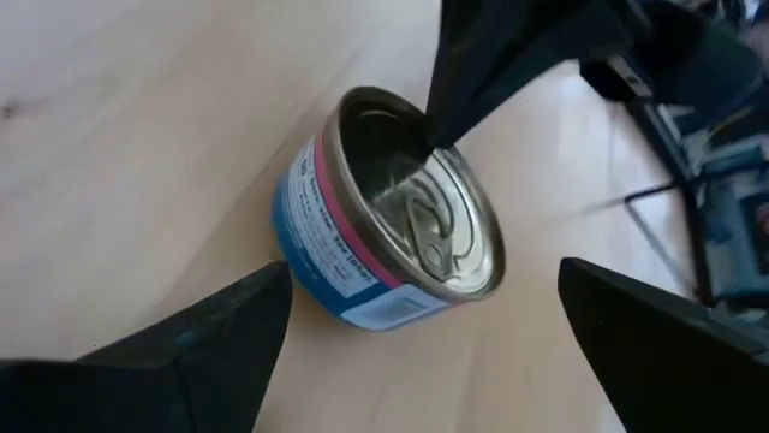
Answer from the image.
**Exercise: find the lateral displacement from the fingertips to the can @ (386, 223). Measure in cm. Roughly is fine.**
1 centimetre to the left

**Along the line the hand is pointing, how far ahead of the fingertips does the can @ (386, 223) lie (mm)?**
25 millimetres

